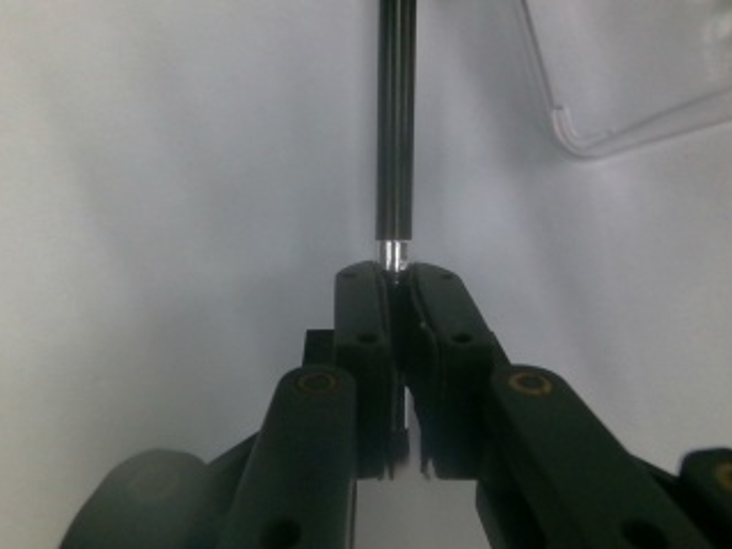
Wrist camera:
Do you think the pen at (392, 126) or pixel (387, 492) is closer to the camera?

Between the pen at (392, 126) and pixel (387, 492), the one that comes first in depth is the pen at (392, 126).

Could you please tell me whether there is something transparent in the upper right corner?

Yes, there is something transparent in that corner.

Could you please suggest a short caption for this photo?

Robot gripper at work

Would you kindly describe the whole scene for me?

A black two-fingered gripper reaches in from the bottom of the view, with its fingertips closed around the silvery end of a slim, dark rod-like object. Part of a clear plastic container is visible at the upper right. Everything is set against a plain, pale surface.

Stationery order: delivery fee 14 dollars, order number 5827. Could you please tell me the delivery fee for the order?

14 dollars

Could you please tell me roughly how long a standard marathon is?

A standard marathon is about 42.2 kilometres long.

